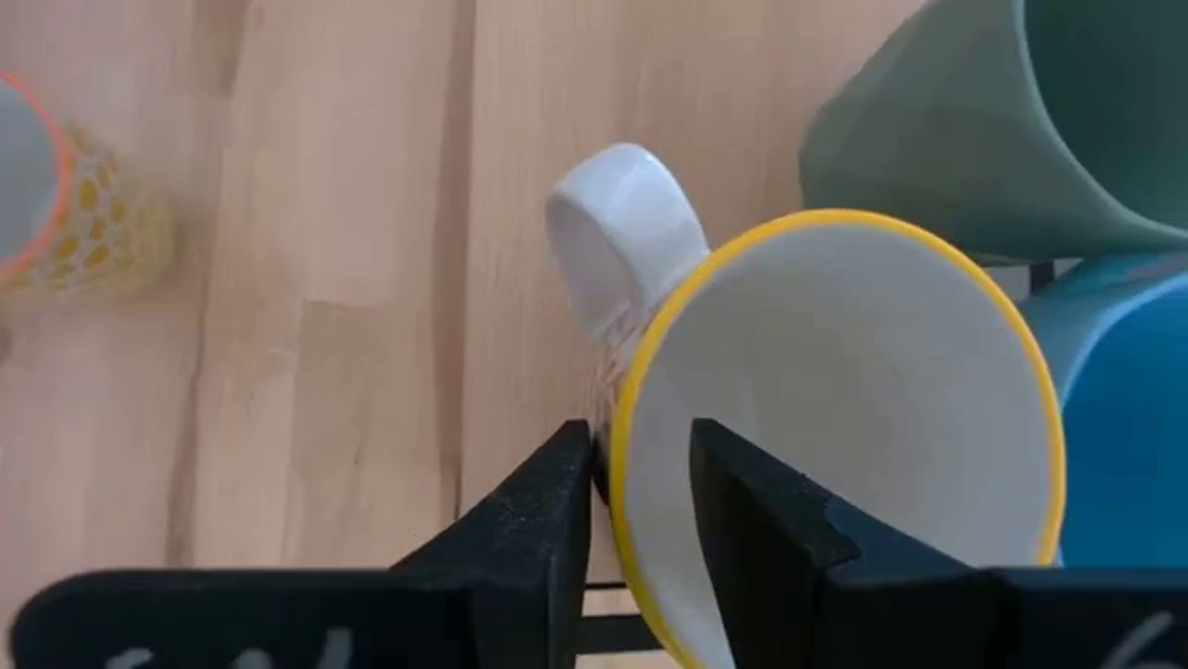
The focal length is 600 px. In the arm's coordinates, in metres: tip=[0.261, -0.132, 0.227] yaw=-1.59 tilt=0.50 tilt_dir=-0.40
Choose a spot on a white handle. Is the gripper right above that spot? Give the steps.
White handle: at (624, 229)
Going straight down, the gripper lands at: (519, 412)
Gap right in the image ≈ -0.005 m (measured in the arm's xy plane; from this camera angle, the point appears right of the landing spot)
Gap up in the image ≈ 0.038 m
Image right, in the arm's axes = (cos(yaw), sin(yaw)) = (cos(-1.59), sin(-1.59)) = (-0.019, -1.000)
Image up, in the arm's axes = (-sin(yaw), cos(yaw)) = (1.000, -0.019)
Move = gap right × image right + gap up × image up = -0.005 × (-0.019, -1.000) + 0.038 × (1.000, -0.019) = (0.038, 0.004) m
Target = tip + move = (0.261, -0.132) + (0.038, 0.004) = (0.299, -0.128) m
Distance to move = √(0.038² + 0.004²) = 0.038 m
Lined up (within 0.02 m)? 0.038 ≥ 0.02, so no
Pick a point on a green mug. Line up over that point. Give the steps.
Green mug: at (999, 132)
Going straight down, the gripper lands at: (519, 412)
Gap right in the image ≈ 0.085 m
Gap up in the image ≈ 0.069 m
Image right, in the arm's axes = (cos(yaw), sin(yaw)) = (cos(-1.59), sin(-1.59)) = (-0.019, -1.000)
Image up, in the arm's axes = (-sin(yaw), cos(yaw)) = (1.000, -0.019)
Move = gap right × image right + gap up × image up = 0.085 × (-0.019, -1.000) + 0.069 × (1.000, -0.019) = (0.067, -0.086) m
Target = tip + move = (0.261, -0.132) + (0.067, -0.086) = (0.328, -0.218) m
Distance to move = √(0.067² + (-0.086)²) = 0.109 m
Lined up before the move (within 0.02 m)? 0.109 ≥ 0.02, so no
